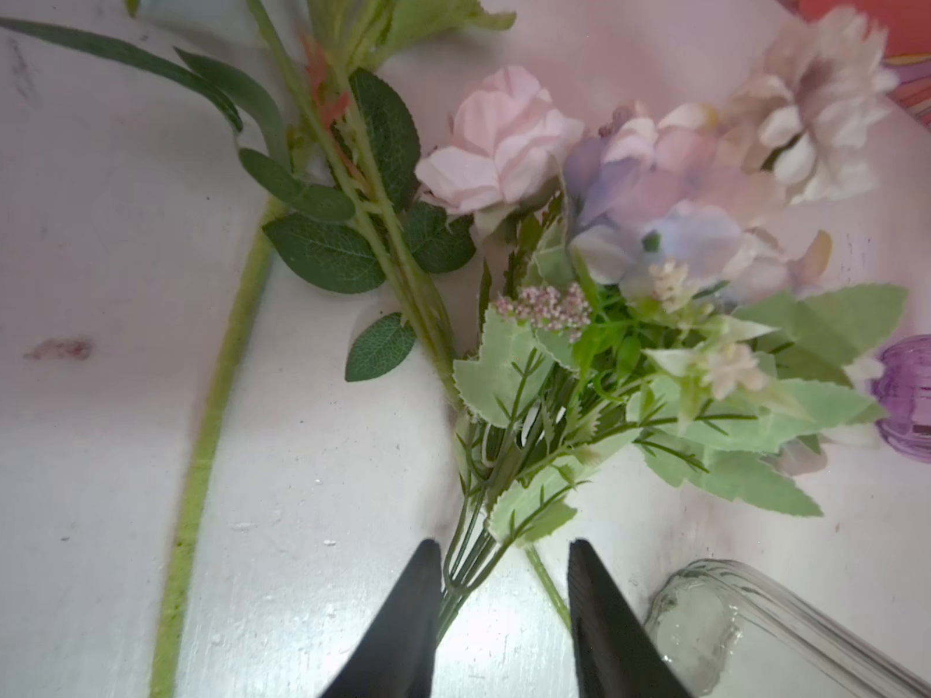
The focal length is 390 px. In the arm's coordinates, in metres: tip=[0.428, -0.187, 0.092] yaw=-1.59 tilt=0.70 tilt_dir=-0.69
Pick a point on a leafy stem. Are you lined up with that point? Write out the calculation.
Leafy stem: at (365, 199)
Going straight down, the gripper lands at: (412, 484)
Gap right in the picture ≈ -0.024 m
Gap up in the picture ≈ 0.102 m
Picture right, in the arm's axes = (cos(yaw), sin(yaw)) = (cos(-1.59), sin(-1.59)) = (-0.019, -1.000)
Picture up, in the arm's axes = (-sin(yaw), cos(yaw)) = (1.000, -0.019)
Move = gap right × picture right + gap up × picture up = -0.024 × (-0.019, -1.000) + 0.102 × (1.000, -0.019) = (0.102, 0.022) m
Goal = tip + move = (0.428, -0.187) + (0.102, 0.022) = (0.530, -0.165) m
Distance to move = √(0.102² + 0.022²) = 0.104 m
Lined up (within 0.02 m)? 0.104 ≥ 0.02, so no
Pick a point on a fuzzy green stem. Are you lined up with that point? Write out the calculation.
Fuzzy green stem: at (201, 435)
Going straight down, the gripper lands at: (412, 484)
Gap right in the picture ≈ -0.072 m
Gap up in the picture ≈ 0.025 m
Picture right, in the arm's axes = (cos(yaw), sin(yaw)) = (cos(-1.59), sin(-1.59)) = (-0.019, -1.000)
Picture up, in the arm's axes = (-sin(yaw), cos(yaw)) = (1.000, -0.019)
Move = gap right × picture right + gap up × picture up = -0.072 × (-0.019, -1.000) + 0.025 × (1.000, -0.019) = (0.026, 0.072) m
Goal = tip + move = (0.428, -0.187) + (0.026, 0.072) = (0.454, -0.115) m
Distance to move = √(0.026² + 0.072²) = 0.077 m
Lined up (within 0.02 m)? 0.077 ≥ 0.02, so no
